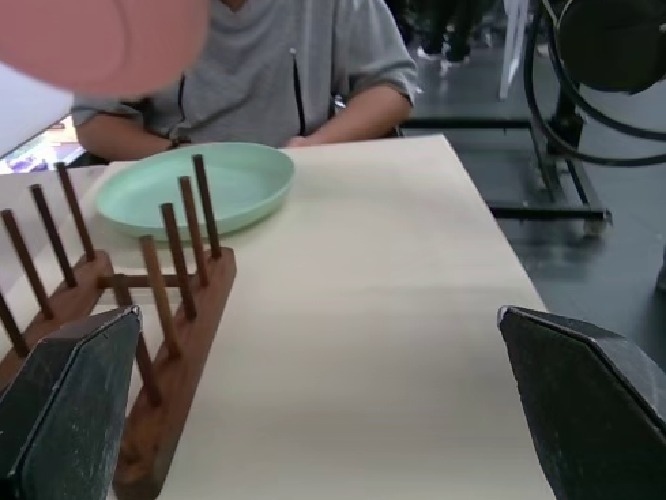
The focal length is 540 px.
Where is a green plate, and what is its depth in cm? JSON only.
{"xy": [248, 175], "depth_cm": 56.9}
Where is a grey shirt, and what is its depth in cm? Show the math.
Location: (312, 38)
Edges: (116, 114), (391, 18)
Span in pixels = √((391 - 116)² + (114 - 18)²) = 291 px
True span ≈ 51.6 cm
Distance from the camera = focal length · true span / span in pixels = 540 · 51.6 / 291 = 95.8 cm
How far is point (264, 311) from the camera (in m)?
0.37
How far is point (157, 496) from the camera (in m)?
0.25
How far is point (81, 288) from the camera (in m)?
0.38
